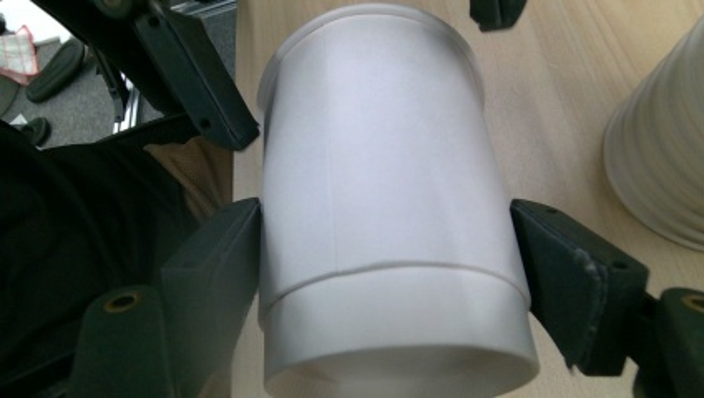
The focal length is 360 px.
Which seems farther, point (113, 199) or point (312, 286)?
point (113, 199)

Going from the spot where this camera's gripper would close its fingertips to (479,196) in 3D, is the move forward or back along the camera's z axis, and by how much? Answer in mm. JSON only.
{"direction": "back", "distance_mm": 39}

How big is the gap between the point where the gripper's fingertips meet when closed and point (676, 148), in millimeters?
109

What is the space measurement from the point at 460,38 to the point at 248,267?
82 millimetres

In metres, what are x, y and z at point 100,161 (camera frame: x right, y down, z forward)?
(-0.221, -0.033, 0.315)

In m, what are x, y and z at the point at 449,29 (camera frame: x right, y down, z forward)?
(0.026, -0.046, 0.097)

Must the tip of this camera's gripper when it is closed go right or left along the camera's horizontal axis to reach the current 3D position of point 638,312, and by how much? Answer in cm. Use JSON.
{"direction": "right", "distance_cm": 4.0}

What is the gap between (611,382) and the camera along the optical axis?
0.143 metres

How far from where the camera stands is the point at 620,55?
192 mm

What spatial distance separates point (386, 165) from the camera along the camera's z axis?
7.0 cm

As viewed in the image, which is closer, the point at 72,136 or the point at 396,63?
the point at 396,63

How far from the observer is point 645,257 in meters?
0.158

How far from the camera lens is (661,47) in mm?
188

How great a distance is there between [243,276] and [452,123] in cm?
5.6

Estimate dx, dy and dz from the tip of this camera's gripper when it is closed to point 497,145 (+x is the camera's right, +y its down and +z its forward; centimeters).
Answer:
(6.8, -3.5, 7.8)

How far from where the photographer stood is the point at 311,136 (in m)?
0.078

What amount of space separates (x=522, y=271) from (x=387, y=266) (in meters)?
0.030

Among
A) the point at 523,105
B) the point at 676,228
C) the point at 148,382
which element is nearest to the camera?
the point at 148,382

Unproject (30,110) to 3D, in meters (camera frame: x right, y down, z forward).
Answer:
(-1.170, -0.323, 1.308)

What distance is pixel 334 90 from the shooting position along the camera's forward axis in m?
0.081

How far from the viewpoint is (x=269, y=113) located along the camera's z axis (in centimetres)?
10.5

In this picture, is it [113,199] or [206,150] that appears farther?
[206,150]

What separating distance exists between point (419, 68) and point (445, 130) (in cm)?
1.8

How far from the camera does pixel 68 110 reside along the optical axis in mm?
1261

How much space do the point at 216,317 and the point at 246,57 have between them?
22.8 centimetres

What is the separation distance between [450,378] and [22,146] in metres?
0.351

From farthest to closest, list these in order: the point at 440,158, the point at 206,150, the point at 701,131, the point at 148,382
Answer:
1. the point at 206,150
2. the point at 701,131
3. the point at 440,158
4. the point at 148,382
